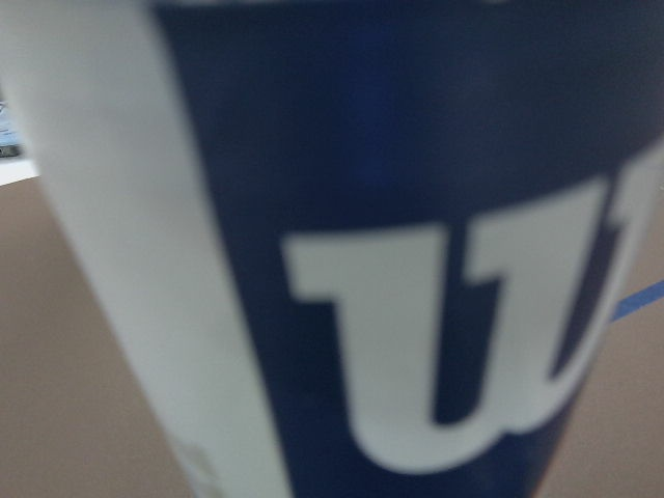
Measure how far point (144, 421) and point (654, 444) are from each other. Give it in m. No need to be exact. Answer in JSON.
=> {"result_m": 0.24}
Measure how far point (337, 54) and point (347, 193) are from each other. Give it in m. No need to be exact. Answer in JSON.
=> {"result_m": 0.02}
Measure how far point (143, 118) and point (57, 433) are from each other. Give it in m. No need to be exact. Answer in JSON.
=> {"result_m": 0.22}
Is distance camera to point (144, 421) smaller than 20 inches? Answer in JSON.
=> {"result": true}
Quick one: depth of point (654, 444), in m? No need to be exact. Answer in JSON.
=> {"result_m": 0.21}
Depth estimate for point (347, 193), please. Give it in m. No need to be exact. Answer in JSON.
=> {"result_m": 0.08}
